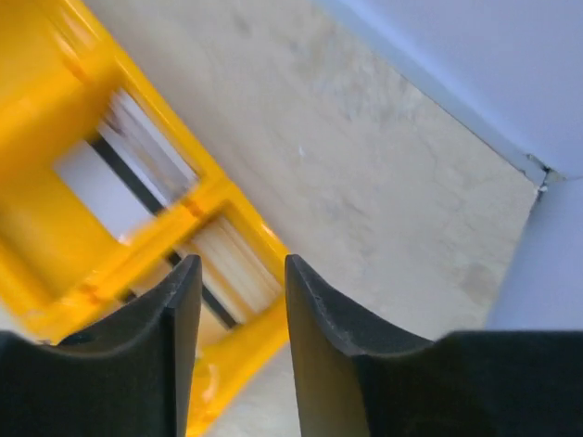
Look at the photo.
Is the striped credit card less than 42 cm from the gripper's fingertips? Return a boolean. True
